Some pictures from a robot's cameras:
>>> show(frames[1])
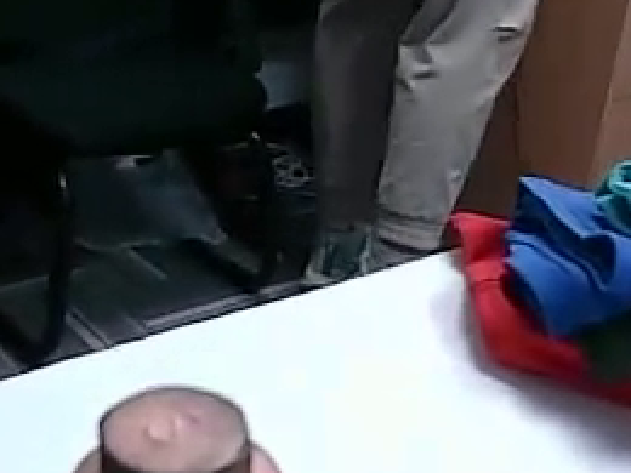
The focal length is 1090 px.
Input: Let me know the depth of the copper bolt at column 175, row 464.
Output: 0.4 feet
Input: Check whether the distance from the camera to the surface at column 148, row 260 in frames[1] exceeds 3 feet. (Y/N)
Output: Y
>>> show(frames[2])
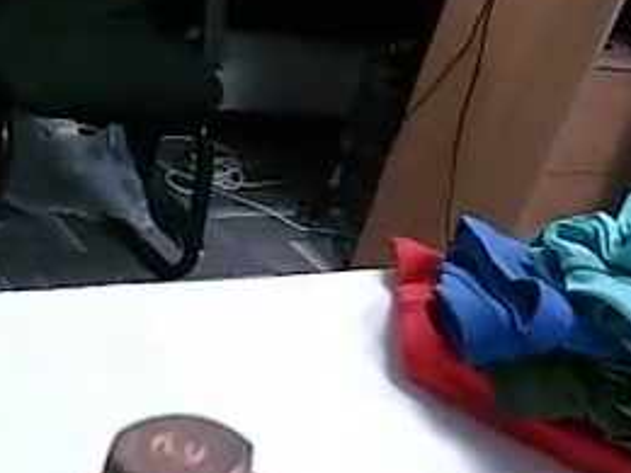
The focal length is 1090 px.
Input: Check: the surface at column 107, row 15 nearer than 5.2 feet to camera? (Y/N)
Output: N
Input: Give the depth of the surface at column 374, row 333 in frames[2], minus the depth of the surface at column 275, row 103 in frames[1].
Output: -7.4 feet
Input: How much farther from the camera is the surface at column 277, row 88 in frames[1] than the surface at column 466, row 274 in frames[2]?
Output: 7.3 feet
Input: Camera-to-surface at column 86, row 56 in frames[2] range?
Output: 6.0 feet
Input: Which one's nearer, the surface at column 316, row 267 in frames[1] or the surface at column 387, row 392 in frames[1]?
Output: The surface at column 387, row 392 in frames[1]
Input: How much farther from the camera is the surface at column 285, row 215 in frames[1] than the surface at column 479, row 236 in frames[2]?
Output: 6.2 feet
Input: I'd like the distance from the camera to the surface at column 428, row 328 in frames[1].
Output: 1.6 feet
